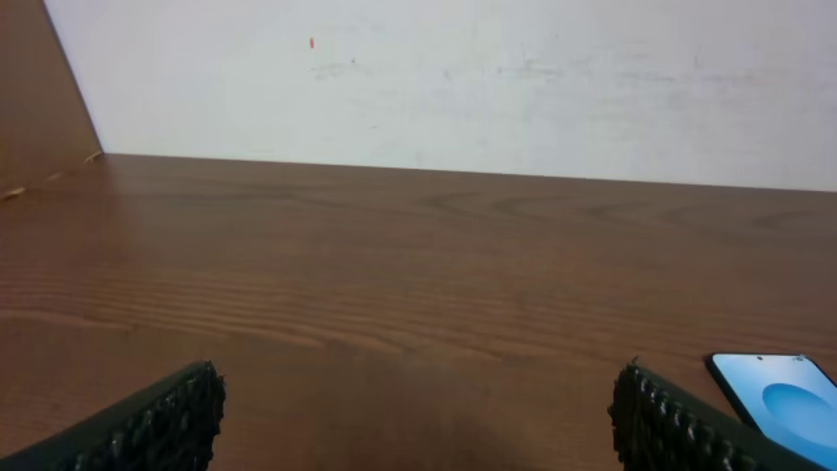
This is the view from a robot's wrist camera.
Query: Are my fingertips within 10 centimetres of the phone? Return a boolean.
Result: False
